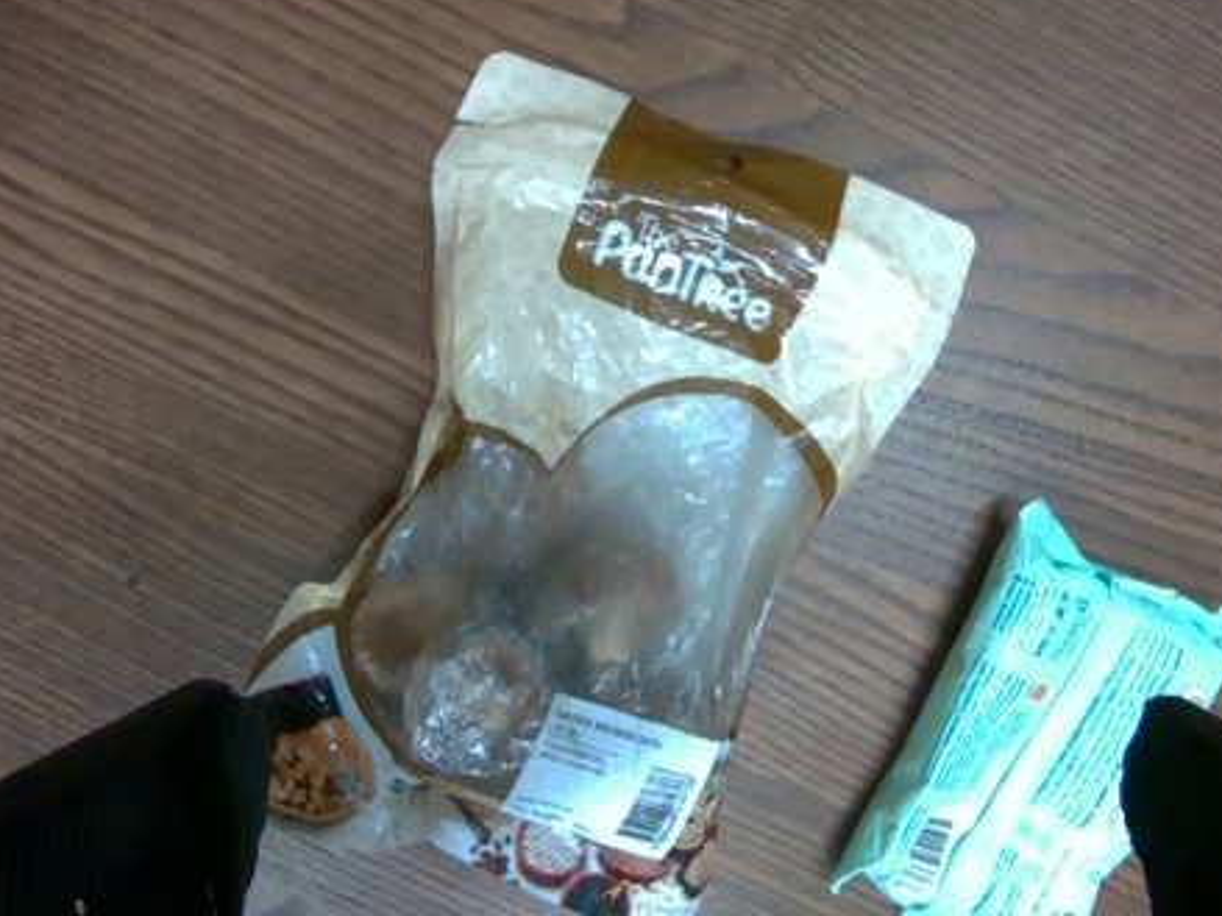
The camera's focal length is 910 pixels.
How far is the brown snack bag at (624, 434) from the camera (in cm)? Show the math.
Actual size ≈ 20.8 cm
Edge pixels: (472, 860), (728, 145)
Apparent size = sqrt((728 - 472)^2 + (860 - 145)^2) = 759 px
Distance from the camera = focal length * actual size / apparent size = 910 * 20.8 / 759 = 24.9 cm
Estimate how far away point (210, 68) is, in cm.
26.1
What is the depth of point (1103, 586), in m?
0.26
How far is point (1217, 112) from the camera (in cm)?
28.5
